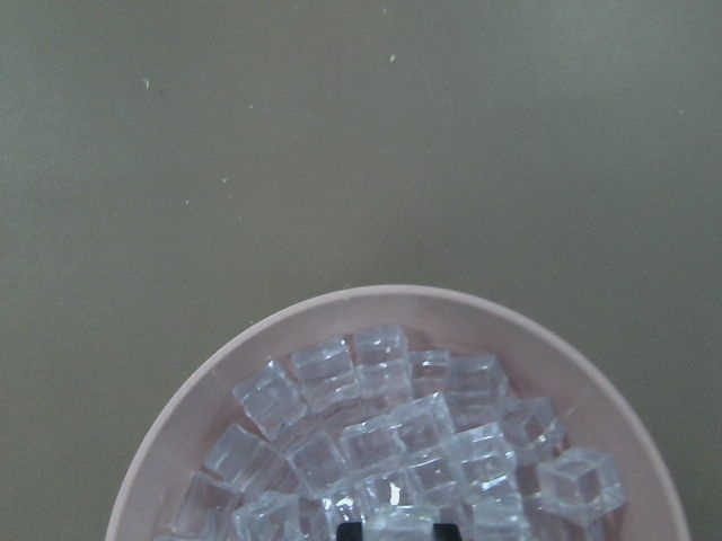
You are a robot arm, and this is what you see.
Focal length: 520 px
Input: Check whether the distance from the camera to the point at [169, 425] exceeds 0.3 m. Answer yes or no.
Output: no
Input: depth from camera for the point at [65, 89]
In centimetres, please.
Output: 32.7 cm
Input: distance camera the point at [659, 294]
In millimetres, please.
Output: 284 mm
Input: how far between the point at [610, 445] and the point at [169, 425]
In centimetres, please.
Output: 16.4 cm
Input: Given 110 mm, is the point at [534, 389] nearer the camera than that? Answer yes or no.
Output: no
